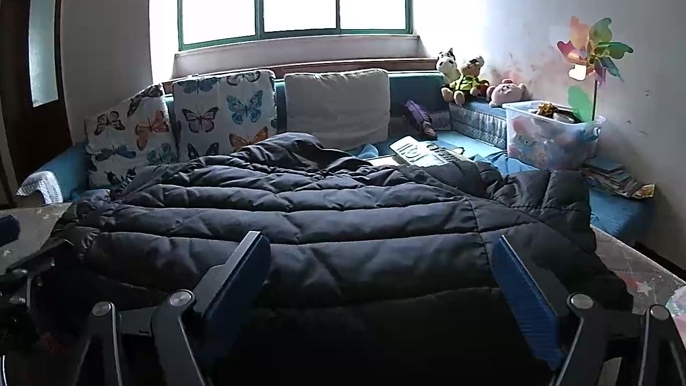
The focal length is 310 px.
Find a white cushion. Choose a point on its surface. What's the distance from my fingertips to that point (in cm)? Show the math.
Where the fingertips would meet: at (382, 233), depth ~ 12.9 cm
White cushion: at (343, 108), depth ~ 219.3 cm
Forward = object depth - fingertip depth = 219.3 - 12.9 = 206.4 cm
Right of the fingertips ~ -26.5 cm
Down from the fingertips ~ -32.0 cm
Straight-line distance = sqrt(forward**2 + right**2 + down**2) = sqrt(206.4**2 + (-26.5)**2 + (-32.0)**2) = 210.5 cm
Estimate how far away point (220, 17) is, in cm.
281.1
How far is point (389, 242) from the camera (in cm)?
17.7
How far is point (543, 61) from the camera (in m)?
1.65
